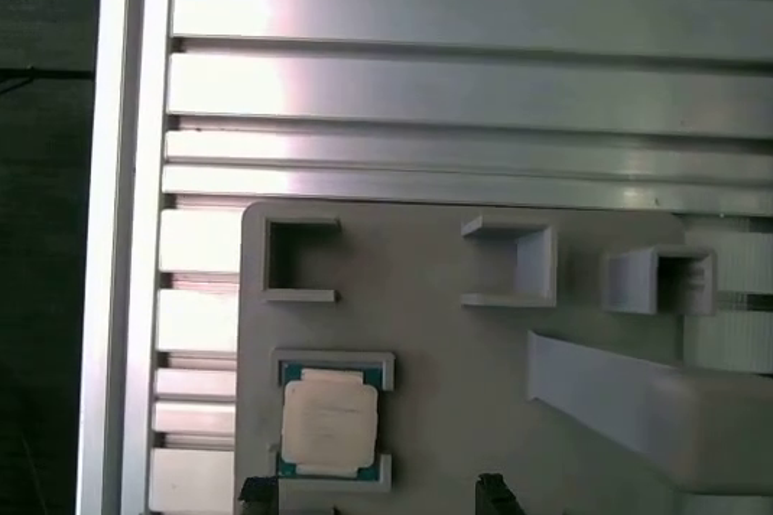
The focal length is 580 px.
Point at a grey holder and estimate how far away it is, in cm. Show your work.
Pixel: (652, 280)
Edges: (603, 278), (715, 281)
Size in the image = √((715 - 603)² + (281 - 278)²) = 112 px
True size ≈ 4.7 cm
Distance from the camera = focal length · true size / size in the image = 580 · 4.7 / 112 = 24.3 cm
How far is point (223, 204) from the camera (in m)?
0.292
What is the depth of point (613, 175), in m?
0.288
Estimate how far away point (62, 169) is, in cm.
115.0
